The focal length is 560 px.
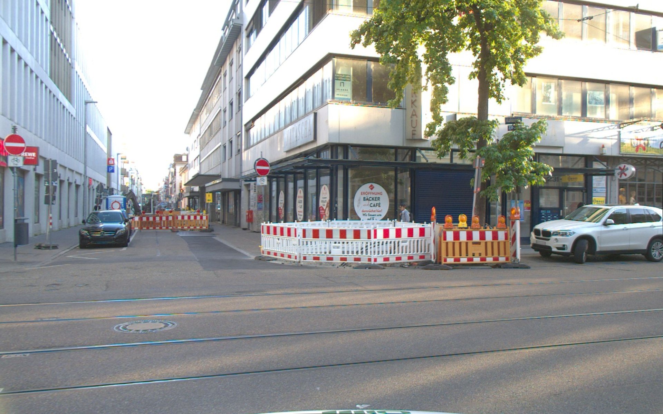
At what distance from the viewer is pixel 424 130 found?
55.2 feet

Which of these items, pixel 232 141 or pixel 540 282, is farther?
pixel 232 141

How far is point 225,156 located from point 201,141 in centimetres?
2413

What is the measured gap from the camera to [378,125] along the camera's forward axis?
20.3 meters

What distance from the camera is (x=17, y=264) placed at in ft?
51.9

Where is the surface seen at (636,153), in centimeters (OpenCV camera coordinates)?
(1297, -206, 2410)

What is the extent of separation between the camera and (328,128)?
19739 millimetres

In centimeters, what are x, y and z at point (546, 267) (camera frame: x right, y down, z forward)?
(567, 166, 1509)

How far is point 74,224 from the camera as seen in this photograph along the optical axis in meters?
40.7

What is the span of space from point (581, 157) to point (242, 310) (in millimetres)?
20054

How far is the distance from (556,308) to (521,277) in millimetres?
3817

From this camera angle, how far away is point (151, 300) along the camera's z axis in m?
9.40

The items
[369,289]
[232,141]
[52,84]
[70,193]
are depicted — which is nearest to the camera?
[369,289]

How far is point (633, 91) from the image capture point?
2424 centimetres

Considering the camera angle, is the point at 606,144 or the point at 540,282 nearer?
the point at 540,282

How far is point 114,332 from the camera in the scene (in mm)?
6884

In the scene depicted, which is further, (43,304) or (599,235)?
(599,235)

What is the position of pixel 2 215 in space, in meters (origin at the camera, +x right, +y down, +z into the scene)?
(-13.63, 0.45, 22.73)

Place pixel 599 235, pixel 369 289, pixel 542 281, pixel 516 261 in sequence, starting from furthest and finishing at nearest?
pixel 599 235 → pixel 516 261 → pixel 542 281 → pixel 369 289

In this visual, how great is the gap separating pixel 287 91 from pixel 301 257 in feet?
36.1

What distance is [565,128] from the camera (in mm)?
22842

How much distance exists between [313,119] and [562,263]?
33.2ft

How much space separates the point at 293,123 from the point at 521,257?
11538mm
